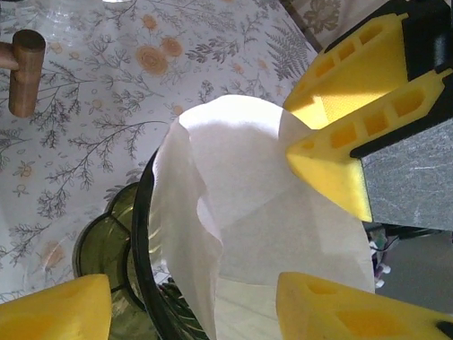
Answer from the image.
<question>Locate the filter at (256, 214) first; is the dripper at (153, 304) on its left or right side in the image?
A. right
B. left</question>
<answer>B.</answer>
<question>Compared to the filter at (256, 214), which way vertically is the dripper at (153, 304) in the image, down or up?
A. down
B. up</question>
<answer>A.</answer>
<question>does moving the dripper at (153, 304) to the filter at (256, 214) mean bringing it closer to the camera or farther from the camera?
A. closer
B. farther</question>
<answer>B.</answer>
